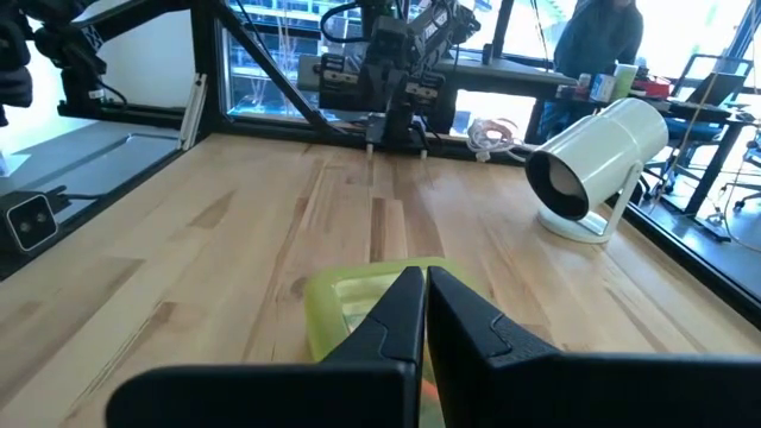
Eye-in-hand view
[request] Judging by the image, how wide do you think the white cylinder is? Give it in metres.
[reply] 0.12 meters.
[request] Between the person and the white cylinder, which is nearer the lens?
[reply] The white cylinder.
[request] What is the longest measurement of the white cylinder? Give it in metres.
[reply] 0.20 meters.
